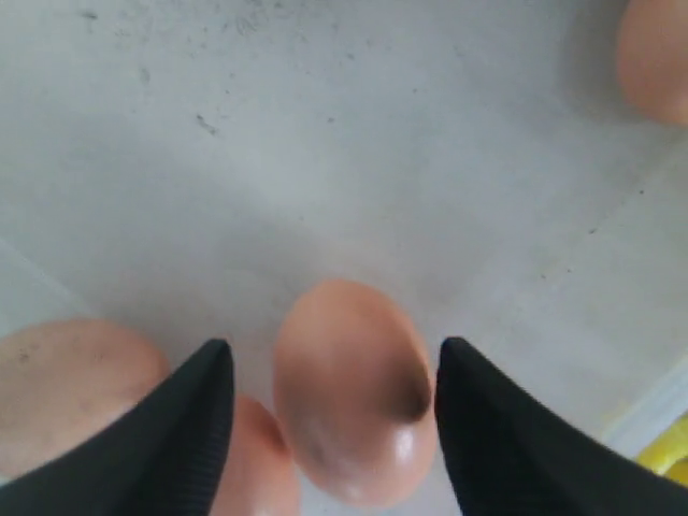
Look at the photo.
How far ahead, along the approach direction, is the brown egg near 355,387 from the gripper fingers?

8 millimeters

